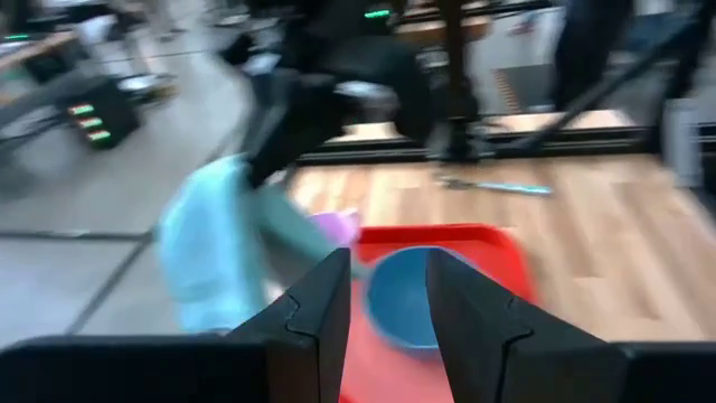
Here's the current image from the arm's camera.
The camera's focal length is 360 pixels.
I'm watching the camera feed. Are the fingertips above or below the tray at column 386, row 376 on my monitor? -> Above.
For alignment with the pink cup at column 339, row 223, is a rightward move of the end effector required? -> Nope.
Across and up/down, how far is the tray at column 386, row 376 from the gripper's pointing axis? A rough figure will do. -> Right 2 centimetres, down 29 centimetres.
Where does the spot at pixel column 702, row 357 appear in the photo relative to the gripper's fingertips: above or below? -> Below.
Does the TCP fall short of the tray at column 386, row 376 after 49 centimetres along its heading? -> Nope.
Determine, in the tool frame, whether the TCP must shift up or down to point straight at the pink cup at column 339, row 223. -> Down.
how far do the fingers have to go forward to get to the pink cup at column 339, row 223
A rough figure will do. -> 41 centimetres.
